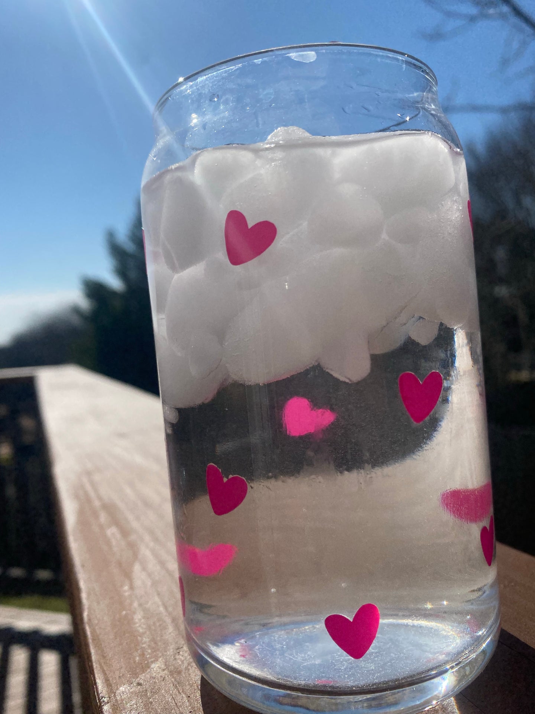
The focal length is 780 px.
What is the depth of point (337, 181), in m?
0.161
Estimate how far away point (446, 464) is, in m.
0.169
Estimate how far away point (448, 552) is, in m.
0.167
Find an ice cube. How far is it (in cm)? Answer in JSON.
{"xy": [399, 169], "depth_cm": 16.2}
